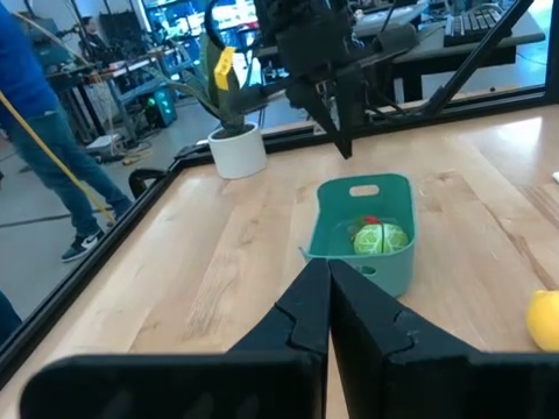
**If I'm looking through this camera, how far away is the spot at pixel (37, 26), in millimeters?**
3549 mm.

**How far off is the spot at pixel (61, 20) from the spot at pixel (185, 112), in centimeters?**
159.2 cm.

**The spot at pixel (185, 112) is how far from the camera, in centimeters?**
488.9 cm.

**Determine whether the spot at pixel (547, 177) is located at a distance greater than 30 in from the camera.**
No.

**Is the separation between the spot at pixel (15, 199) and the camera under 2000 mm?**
No.

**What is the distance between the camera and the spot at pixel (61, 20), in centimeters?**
372.0 cm.

